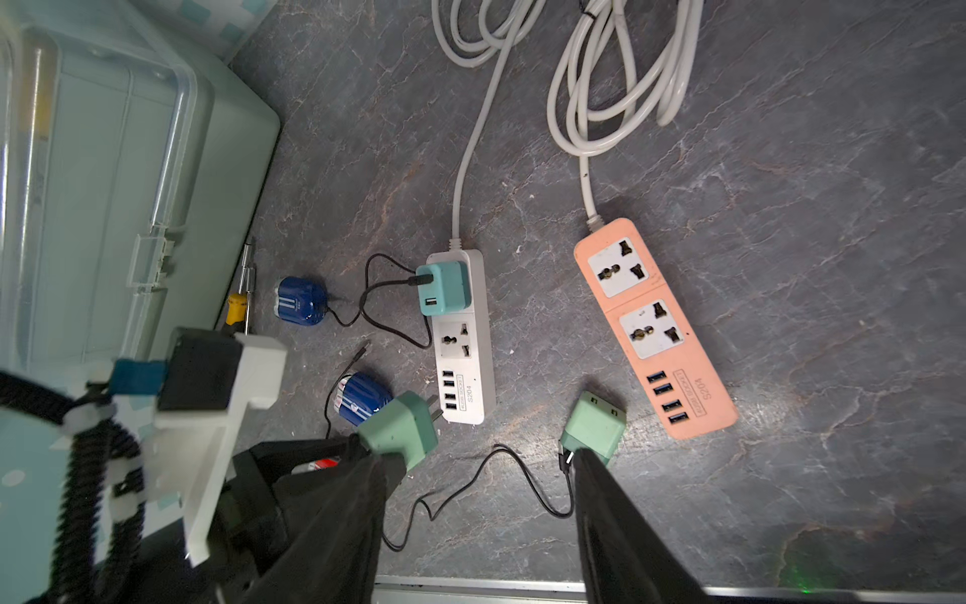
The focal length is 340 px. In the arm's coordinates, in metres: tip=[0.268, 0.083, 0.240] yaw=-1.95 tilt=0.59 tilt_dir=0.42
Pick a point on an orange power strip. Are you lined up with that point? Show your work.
Orange power strip: pixel (672, 366)
Spot straight below the gripper: (589, 339)
Error right in the image: about 0.063 m
Error up in the image: about -0.008 m
Image right, in the arm's axes = (cos(yaw), sin(yaw)) = (cos(-1.95), sin(-1.95)) = (-0.370, -0.929)
Image up, in the arm's axes = (-sin(yaw), cos(yaw)) = (0.929, -0.370)
Move = error right * image right + error up * image up = 0.063 * (-0.370, -0.929) + (-0.008) * (0.929, -0.370) = (-0.031, -0.056) m
New position = tip + move = (0.268, 0.083) + (-0.031, -0.056) = (0.237, 0.027) m
Length of the move = sqrt((-0.031)^2 + (-0.056)^2) = 0.064 m
Lined up (within 0.02 m)? 0.064 >= 0.02, so no
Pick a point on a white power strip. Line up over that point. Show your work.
White power strip: pixel (461, 330)
Spot straight below the gripper: (589, 339)
Error right in the image: about -0.116 m
Error up in the image: about 0.002 m
Image right, in the arm's axes = (cos(yaw), sin(yaw)) = (cos(-1.95), sin(-1.95)) = (-0.370, -0.929)
Image up, in the arm's axes = (-sin(yaw), cos(yaw)) = (0.929, -0.370)
Move = error right * image right + error up * image up = -0.116 * (-0.370, -0.929) + 0.002 * (0.929, -0.370) = (0.045, 0.107) m
New position = tip + move = (0.268, 0.083) + (0.045, 0.107) = (0.313, 0.190) m
Length of the move = sqrt(0.045^2 + 0.107^2) = 0.116 m
Already lined up (within 0.02 m)? 0.116 >= 0.02, so no
